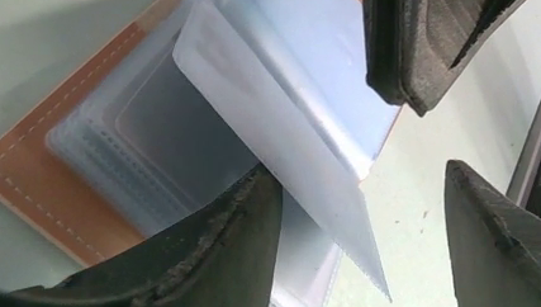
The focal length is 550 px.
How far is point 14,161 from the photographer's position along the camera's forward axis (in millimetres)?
135

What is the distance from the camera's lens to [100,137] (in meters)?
0.14

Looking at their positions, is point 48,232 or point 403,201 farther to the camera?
point 403,201

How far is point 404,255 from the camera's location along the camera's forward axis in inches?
9.62

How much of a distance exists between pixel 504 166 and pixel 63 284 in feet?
1.03

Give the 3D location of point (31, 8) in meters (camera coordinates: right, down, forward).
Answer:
(-0.059, -0.037, 0.146)

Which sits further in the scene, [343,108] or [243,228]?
[343,108]

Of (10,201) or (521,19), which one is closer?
(10,201)

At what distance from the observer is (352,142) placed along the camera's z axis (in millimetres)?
212

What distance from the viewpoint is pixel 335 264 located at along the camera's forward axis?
18.8 centimetres

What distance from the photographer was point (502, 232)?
8.9cm

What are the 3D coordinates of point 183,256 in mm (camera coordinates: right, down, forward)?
(-13, 15, 88)

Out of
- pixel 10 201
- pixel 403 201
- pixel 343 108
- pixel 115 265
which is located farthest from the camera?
pixel 403 201

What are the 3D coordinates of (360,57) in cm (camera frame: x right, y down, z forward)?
(3.8, -4.0, 22.5)

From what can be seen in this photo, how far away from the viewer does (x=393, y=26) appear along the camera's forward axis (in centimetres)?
14.1

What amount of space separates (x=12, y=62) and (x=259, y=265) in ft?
0.26

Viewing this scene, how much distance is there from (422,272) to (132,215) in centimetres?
15.5

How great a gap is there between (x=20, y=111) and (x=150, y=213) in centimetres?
3.9

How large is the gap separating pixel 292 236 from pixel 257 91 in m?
0.05

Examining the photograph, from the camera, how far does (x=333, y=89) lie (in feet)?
0.69

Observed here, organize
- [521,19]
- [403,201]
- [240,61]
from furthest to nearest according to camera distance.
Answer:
1. [521,19]
2. [403,201]
3. [240,61]

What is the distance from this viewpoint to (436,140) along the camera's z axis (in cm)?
28.0

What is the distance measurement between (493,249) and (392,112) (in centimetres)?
15.5
